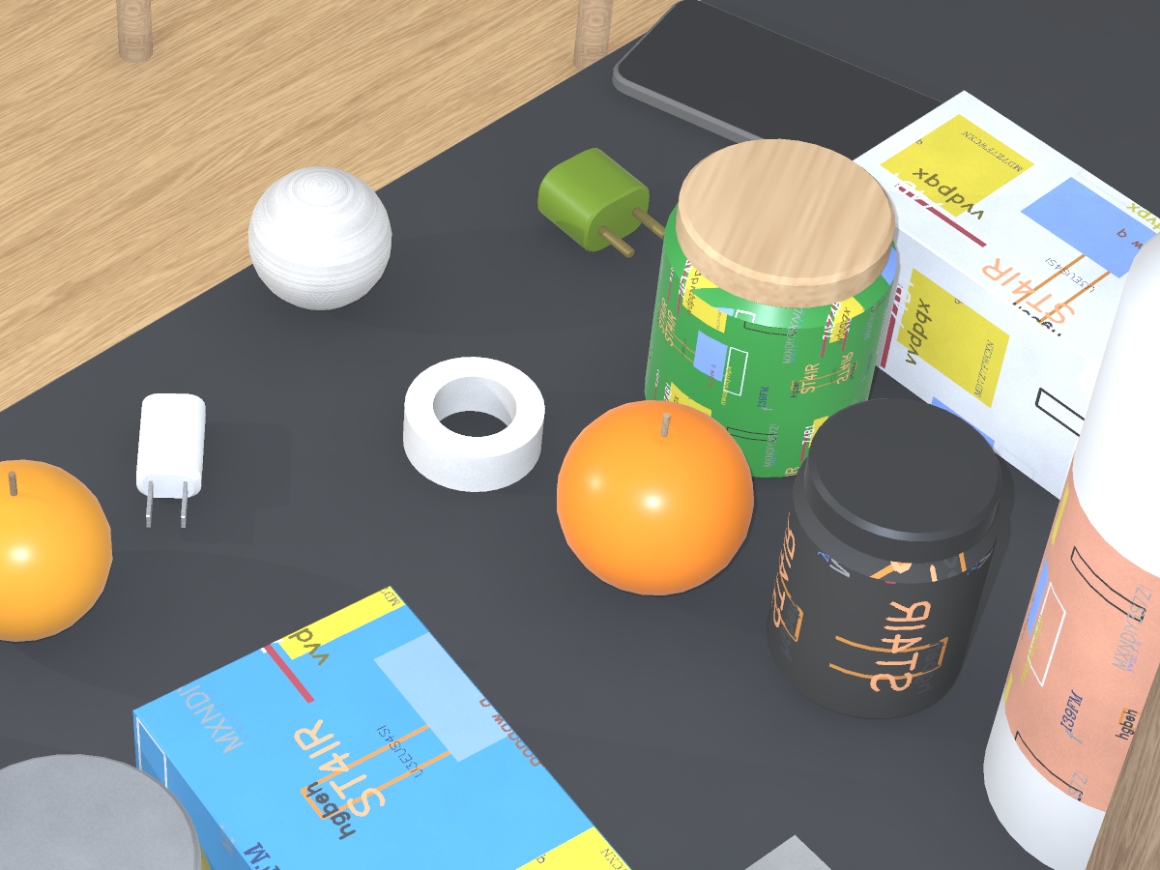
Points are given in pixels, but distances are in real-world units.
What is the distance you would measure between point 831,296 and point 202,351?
257 millimetres

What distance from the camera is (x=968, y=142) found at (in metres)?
1.115

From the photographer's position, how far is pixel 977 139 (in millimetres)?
1116

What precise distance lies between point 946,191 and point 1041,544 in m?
0.142

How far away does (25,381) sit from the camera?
207.0 cm

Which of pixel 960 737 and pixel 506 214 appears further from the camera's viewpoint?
pixel 506 214

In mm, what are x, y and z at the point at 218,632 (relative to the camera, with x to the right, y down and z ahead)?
(-130, 71, 1009)

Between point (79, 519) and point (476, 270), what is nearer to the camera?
point (79, 519)

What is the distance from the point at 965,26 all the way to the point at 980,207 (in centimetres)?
22.3

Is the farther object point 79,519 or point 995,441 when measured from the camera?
point 995,441

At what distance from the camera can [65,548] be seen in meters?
0.965

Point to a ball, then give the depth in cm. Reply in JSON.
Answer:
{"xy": [319, 238], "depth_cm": 108.6}

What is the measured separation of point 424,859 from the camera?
0.870 metres

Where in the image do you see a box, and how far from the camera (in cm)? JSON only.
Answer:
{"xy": [1002, 278], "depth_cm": 106.1}

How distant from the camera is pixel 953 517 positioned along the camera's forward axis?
36.96 inches

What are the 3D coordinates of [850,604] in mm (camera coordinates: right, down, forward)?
(92, 58, 958)

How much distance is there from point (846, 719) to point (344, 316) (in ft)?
0.886

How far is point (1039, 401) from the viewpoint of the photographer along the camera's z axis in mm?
1066

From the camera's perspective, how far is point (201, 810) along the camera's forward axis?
0.882 metres
